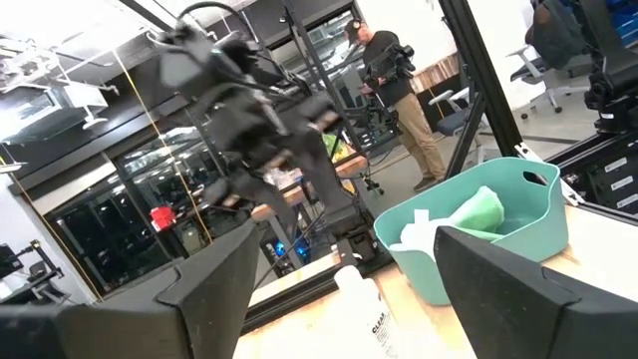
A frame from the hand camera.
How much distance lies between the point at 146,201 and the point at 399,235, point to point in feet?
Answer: 15 feet
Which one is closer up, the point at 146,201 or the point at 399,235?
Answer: the point at 399,235
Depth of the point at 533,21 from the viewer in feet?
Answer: 11 feet
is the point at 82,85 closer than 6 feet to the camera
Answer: no
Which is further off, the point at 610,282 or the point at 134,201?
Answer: the point at 134,201
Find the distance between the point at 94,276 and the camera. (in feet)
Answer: 15 feet
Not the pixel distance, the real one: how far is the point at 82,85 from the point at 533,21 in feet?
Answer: 17 feet
